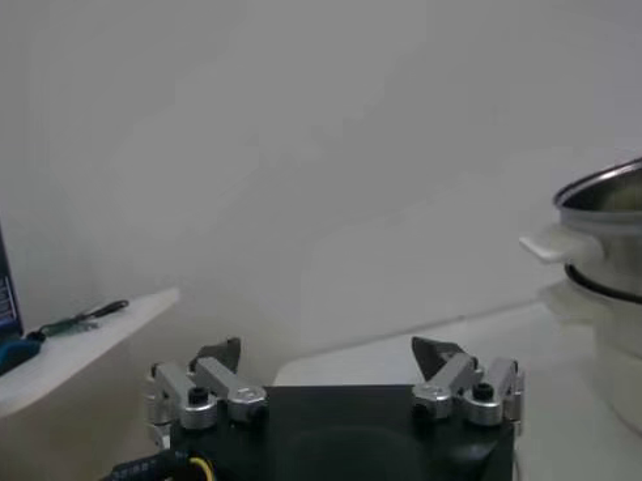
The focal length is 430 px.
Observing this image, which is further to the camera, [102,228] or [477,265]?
[102,228]

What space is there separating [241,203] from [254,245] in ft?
0.257

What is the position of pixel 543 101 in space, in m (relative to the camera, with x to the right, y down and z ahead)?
(0.344, -0.215, 0.676)

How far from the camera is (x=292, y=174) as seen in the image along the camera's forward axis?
74.1 centimetres

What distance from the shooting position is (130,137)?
76.5 cm

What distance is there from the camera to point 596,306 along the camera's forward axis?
0.370 m

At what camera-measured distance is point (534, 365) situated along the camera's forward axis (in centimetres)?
55.3

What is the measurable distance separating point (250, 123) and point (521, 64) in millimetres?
439

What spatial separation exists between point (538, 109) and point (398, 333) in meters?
0.429

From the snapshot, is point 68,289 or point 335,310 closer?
point 335,310

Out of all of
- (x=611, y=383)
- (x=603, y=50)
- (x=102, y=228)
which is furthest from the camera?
(x=102, y=228)

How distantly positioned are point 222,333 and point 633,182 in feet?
2.201

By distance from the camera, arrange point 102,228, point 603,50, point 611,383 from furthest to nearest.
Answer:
1. point 102,228
2. point 603,50
3. point 611,383

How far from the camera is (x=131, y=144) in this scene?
767 mm

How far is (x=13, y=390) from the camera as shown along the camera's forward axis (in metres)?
0.410

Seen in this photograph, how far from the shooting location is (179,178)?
30.19 inches

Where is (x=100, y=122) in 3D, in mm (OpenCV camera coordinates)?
(-404, -216, 767)

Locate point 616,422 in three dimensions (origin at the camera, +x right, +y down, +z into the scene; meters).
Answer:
(0.283, 0.175, 0.417)

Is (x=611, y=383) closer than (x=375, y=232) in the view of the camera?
Yes

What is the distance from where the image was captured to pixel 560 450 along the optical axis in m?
0.406

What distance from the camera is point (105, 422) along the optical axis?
35.41 inches

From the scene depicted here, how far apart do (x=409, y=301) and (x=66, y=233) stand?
669 mm

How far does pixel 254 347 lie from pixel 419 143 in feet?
1.546
